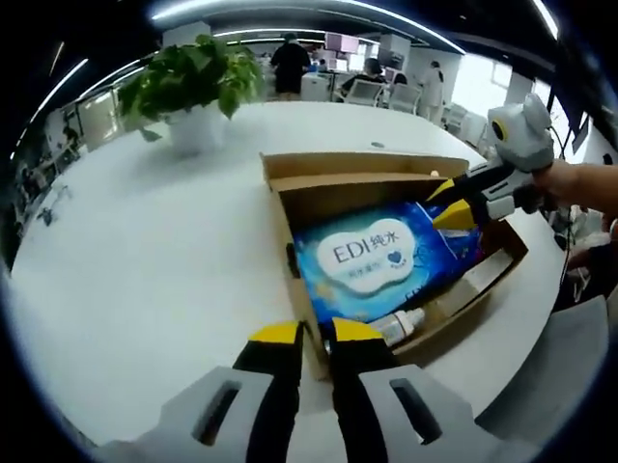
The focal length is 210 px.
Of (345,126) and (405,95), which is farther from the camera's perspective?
(405,95)

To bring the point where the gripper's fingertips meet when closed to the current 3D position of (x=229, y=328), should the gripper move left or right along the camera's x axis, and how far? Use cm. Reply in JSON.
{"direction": "left", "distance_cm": 8.4}

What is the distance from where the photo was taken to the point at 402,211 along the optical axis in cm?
23.5

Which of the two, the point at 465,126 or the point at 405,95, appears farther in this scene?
the point at 465,126

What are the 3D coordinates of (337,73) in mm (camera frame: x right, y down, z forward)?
(337, -2553, 2608)

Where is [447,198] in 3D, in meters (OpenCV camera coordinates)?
(0.167, -0.041, 0.221)

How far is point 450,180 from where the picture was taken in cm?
21.7

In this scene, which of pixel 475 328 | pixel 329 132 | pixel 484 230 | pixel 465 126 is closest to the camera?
pixel 475 328

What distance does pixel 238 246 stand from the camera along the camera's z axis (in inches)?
9.66

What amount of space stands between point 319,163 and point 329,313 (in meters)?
0.25

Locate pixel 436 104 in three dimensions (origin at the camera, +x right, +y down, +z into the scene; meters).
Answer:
(2.142, -2.239, 2.665)

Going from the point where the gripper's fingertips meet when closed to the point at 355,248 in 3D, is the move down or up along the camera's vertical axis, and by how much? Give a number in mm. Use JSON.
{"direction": "up", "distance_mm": 32}

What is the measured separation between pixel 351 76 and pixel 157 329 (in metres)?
3.55

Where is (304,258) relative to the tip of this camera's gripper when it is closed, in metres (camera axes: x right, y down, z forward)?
(-0.010, -0.022, 0.080)

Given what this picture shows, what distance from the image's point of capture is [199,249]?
0.23m

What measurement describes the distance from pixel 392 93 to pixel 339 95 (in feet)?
3.19

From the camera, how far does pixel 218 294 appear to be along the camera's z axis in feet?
0.65

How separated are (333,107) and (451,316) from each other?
930mm

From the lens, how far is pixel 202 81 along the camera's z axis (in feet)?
0.89

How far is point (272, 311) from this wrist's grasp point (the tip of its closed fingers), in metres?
0.09

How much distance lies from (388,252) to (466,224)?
90mm

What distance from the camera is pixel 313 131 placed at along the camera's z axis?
0.55 meters

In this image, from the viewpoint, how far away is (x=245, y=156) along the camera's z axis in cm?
41.1

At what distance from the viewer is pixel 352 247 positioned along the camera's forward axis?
20.7 cm

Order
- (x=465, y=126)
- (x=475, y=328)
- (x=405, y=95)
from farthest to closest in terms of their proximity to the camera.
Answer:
(x=465, y=126) → (x=405, y=95) → (x=475, y=328)

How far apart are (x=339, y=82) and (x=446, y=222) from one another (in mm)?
3508

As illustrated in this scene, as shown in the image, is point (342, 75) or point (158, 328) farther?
point (342, 75)
